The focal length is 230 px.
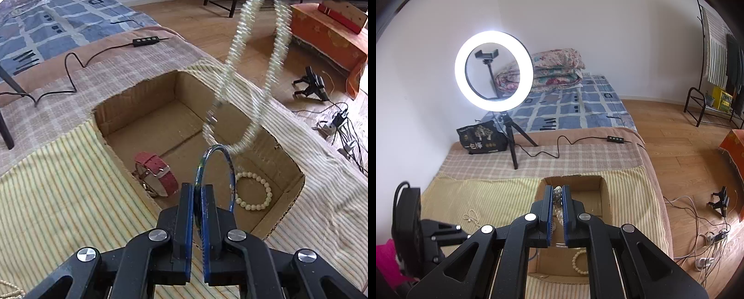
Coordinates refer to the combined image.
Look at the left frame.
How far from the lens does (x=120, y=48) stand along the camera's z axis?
1.644ft

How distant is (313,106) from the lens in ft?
3.318

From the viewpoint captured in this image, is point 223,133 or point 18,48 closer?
point 223,133

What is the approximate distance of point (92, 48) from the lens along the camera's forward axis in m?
0.490

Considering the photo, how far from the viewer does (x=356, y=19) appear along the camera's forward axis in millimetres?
1141

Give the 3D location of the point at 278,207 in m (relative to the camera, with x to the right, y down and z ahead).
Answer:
(0.119, 0.075, 0.266)

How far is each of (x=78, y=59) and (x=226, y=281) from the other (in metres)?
0.531

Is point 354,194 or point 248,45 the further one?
point 248,45

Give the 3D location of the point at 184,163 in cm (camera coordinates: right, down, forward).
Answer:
(0.0, 1.9, 32.0)

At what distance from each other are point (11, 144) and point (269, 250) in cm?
40.0

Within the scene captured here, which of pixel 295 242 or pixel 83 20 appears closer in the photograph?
pixel 295 242

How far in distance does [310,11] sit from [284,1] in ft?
5.524

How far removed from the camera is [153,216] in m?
0.273

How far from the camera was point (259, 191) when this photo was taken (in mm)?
303

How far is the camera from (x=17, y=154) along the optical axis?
0.968 feet

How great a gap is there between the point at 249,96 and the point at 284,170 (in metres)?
0.197

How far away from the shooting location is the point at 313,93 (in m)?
0.996
